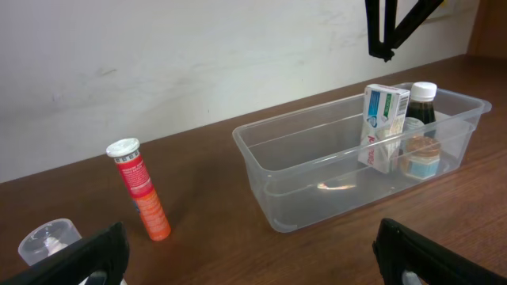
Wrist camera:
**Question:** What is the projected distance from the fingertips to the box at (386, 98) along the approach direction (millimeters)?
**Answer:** Approx. 258mm.

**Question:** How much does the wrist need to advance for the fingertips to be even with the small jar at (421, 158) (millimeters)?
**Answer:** Approx. 221mm.

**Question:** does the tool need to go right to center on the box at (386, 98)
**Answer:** Yes.

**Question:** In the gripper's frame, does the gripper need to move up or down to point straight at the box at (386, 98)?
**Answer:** Down.

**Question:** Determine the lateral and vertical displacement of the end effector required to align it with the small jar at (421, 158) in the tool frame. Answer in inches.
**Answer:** Right 8.7in, down 3.7in.

